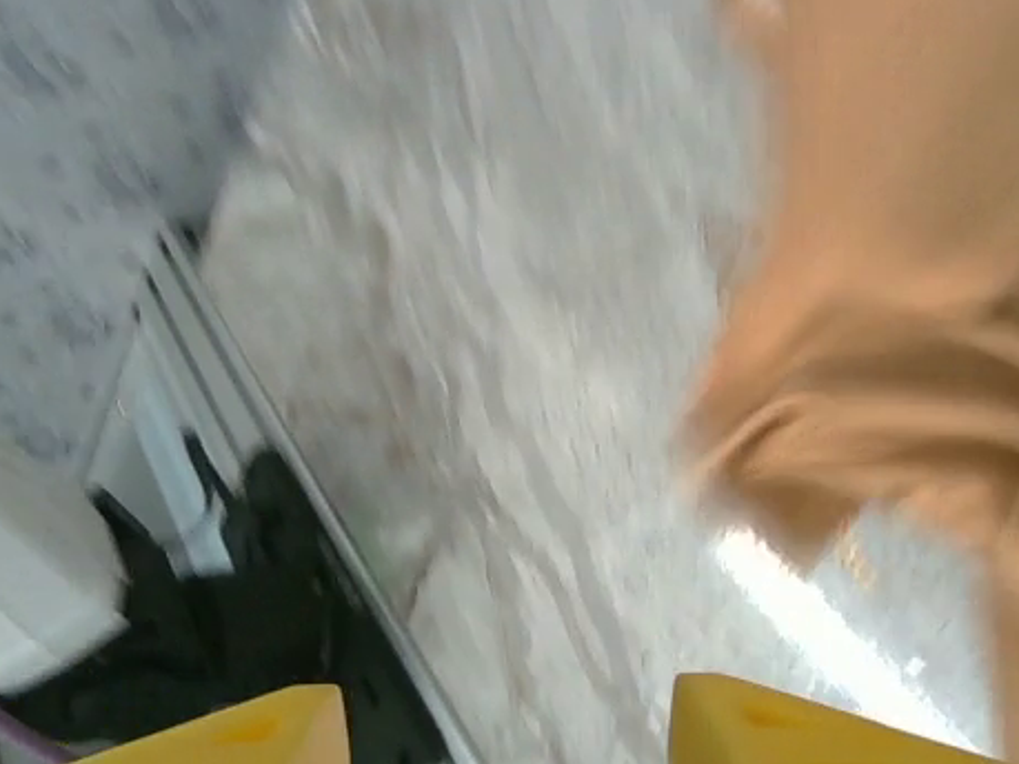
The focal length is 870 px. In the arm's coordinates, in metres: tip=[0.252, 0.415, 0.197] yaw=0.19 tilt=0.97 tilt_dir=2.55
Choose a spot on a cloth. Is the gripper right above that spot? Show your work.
Cloth: at (962, 192)
Spot straight below the gripper: (1012, 614)
Error right in the image ≈ 0.003 m
Error up in the image ≈ 0.104 m
Image right, in the arm's axes = (cos(yaw), sin(yaw)) = (cos(0.19), sin(0.19)) = (0.982, 0.189)
Image up, in the arm's axes = (-sin(yaw), cos(yaw)) = (-0.189, 0.982)
Move = error right × image right + error up × image up = 0.003 × (0.982, 0.189) + 0.104 × (-0.189, 0.982) = (-0.017, 0.103) m
Target = tip + move = (0.252, 0.415) + (-0.017, 0.103) = (0.235, 0.518) m
Length of the move = √((-0.017)² + 0.103²) = 0.104 m
Lined up (within 0.02 m)? 0.104 ≥ 0.02, so no
